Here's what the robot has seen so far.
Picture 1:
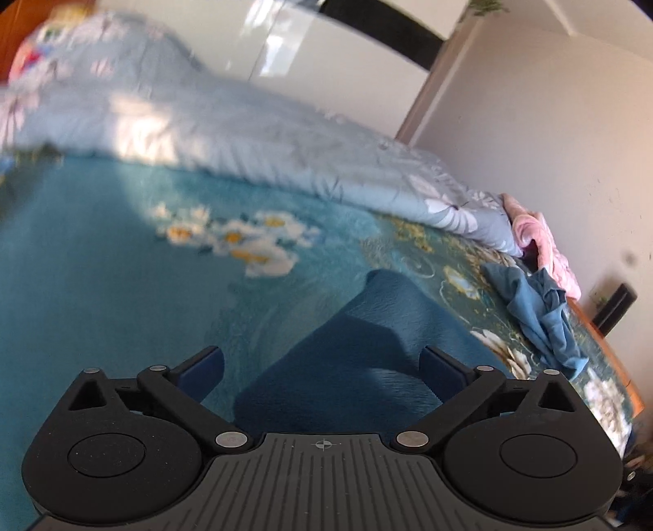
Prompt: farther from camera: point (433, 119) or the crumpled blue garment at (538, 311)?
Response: point (433, 119)

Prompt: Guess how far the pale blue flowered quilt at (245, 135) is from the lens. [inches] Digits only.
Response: 18.4

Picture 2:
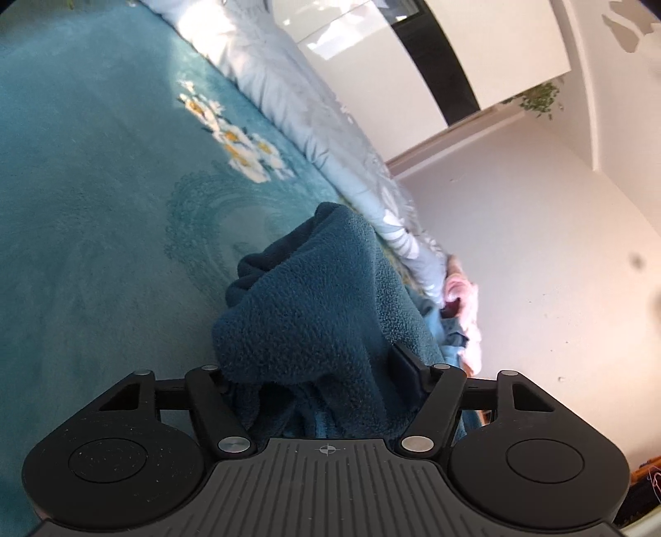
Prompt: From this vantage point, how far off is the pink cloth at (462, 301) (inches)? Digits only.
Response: 37.8

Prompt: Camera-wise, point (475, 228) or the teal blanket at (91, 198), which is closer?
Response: teal blanket at (91, 198)

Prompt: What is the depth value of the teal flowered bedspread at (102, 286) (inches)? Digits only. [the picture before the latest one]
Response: 8.2

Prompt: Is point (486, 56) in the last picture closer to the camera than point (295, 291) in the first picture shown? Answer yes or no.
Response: no

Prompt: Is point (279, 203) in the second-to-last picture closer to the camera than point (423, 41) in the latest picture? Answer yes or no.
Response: yes

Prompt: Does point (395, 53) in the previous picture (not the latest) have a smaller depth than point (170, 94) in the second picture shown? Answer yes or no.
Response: no

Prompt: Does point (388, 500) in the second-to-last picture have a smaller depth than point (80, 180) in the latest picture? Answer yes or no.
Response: yes

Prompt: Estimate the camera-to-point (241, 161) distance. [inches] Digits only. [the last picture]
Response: 13.8

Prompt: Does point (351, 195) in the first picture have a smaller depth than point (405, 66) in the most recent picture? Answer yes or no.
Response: yes

